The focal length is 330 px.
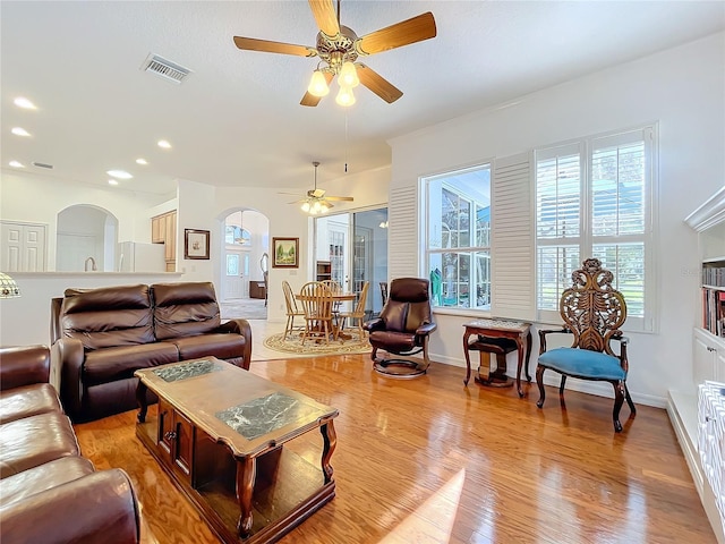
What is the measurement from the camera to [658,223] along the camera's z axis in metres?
2.74

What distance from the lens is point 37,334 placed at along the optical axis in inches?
169

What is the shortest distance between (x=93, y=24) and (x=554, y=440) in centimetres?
445

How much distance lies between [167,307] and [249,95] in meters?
2.37

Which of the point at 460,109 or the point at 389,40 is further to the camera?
the point at 460,109

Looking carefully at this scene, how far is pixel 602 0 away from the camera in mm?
2186

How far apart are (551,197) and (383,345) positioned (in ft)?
7.54

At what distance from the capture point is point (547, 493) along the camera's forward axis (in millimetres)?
1682

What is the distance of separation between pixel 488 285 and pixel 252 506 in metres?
3.29

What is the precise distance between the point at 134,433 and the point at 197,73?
3056 millimetres

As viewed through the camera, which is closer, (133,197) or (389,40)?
(389,40)

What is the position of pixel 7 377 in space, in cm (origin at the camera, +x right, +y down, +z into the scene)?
(-194, 58, 178)

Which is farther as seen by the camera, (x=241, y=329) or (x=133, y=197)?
(x=133, y=197)

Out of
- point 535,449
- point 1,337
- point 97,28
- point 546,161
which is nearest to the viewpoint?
point 535,449

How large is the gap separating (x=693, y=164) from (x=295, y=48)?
3189 millimetres

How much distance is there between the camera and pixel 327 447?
1.63m

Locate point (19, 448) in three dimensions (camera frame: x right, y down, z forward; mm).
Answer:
(-1327, 682, 1265)

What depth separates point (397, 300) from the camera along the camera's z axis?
4.14m

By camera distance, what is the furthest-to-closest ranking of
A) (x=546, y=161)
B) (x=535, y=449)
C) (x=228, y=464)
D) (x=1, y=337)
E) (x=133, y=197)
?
(x=133, y=197), (x=1, y=337), (x=546, y=161), (x=535, y=449), (x=228, y=464)

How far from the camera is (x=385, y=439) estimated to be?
2227mm

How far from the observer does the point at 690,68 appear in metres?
2.65

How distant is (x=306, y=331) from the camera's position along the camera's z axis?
204 inches

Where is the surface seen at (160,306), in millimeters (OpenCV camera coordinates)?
(-2069, 354, 3342)
